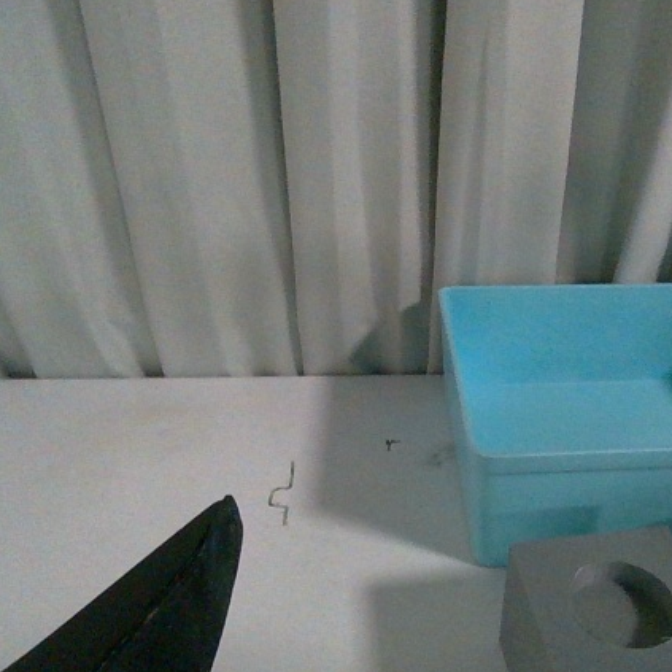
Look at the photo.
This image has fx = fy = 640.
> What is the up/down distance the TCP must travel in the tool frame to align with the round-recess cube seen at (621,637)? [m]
Down: 0.184 m.
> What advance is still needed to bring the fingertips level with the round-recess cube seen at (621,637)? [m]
0.115 m.
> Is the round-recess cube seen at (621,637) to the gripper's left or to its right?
Right.
